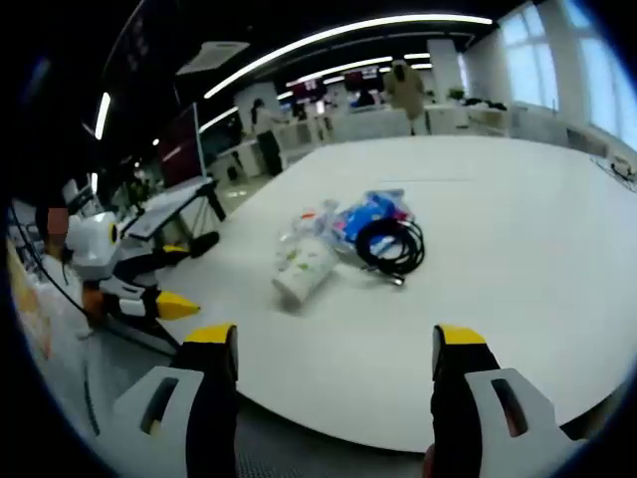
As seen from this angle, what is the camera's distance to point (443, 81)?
12.603 ft

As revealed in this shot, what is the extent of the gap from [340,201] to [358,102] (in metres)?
2.532

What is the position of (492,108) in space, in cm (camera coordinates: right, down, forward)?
(247.9, -190.5, 208.6)

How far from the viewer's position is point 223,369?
0.067 meters

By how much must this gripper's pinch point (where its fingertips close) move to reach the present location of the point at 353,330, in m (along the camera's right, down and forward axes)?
(0.017, 0.063, 0.108)

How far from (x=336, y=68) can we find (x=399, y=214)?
17.386ft

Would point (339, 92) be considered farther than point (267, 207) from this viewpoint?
Yes

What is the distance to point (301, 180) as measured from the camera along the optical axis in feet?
2.432

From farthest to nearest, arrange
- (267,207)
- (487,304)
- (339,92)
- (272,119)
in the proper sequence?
(339,92)
(272,119)
(267,207)
(487,304)

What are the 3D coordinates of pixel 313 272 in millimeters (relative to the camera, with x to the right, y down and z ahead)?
(-23, 53, 277)

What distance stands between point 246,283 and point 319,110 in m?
3.769

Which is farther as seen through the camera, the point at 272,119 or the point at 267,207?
the point at 272,119

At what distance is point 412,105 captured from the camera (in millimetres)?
2179

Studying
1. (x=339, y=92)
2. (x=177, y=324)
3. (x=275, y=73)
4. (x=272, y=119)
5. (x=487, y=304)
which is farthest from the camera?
(x=275, y=73)

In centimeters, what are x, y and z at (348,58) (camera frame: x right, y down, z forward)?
(44.2, -421.3, 381.5)

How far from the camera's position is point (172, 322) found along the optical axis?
297 millimetres

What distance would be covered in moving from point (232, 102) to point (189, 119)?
16.282ft

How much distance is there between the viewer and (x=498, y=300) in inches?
7.80

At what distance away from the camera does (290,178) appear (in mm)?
801

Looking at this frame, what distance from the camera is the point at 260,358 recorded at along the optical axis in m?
0.223

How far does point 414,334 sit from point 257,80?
5.676m

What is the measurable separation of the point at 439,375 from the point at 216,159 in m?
5.411

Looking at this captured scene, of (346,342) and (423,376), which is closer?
(423,376)

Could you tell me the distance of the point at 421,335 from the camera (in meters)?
0.205

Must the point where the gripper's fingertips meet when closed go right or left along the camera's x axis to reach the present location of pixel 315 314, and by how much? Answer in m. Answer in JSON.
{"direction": "left", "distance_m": 0.032}

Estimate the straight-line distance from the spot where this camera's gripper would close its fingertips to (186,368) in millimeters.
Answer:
99

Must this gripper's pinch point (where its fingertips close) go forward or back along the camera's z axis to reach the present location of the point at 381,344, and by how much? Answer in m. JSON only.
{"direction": "forward", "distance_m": 0.083}
